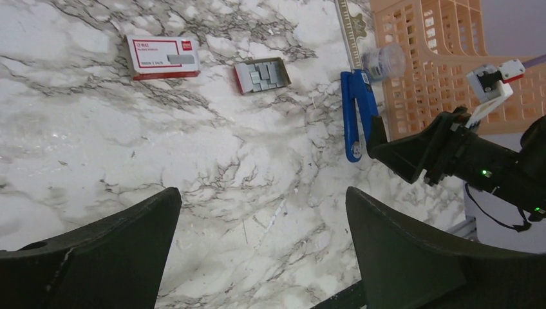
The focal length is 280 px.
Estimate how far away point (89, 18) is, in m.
0.25
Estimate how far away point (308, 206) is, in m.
0.41
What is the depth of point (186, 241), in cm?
30.1
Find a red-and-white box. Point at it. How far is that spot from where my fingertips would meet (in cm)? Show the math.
Where the fingertips would meet: pixel (262, 193), depth: about 14.9 cm
Red-and-white box: pixel (163, 55), depth: about 27.8 cm
Ahead = object depth - fingertip depth = 27.8 - 14.9 = 12.9 cm
Right of the fingertips: about -10.5 cm
Down from the fingertips: about -12.2 cm
Distance = sqrt(ahead^2 + right^2 + down^2) = sqrt(12.9^2 + (-10.5)^2 + (-12.2)^2) = 20.6 cm
